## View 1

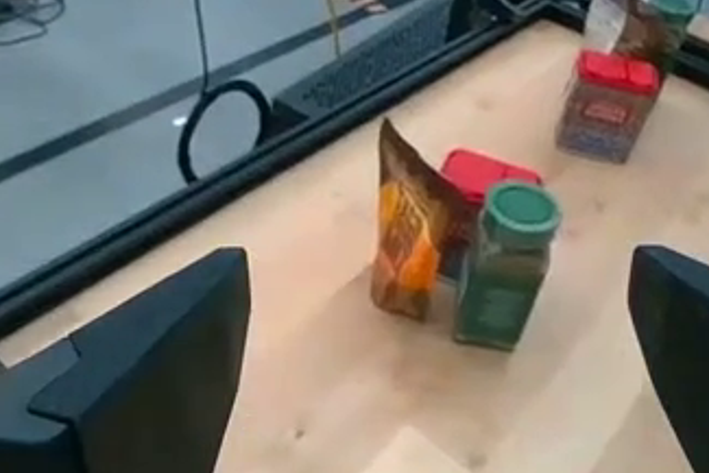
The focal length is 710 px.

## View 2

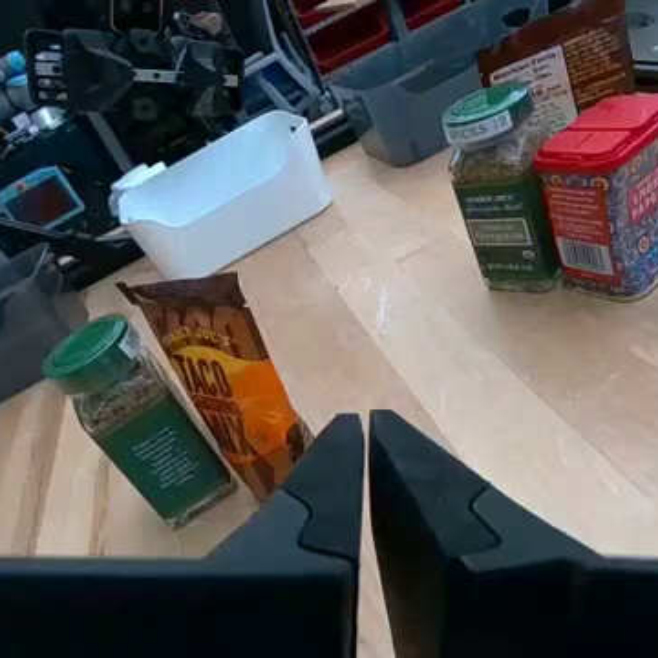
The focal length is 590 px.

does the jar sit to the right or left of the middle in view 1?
Right
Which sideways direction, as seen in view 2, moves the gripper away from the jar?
Right
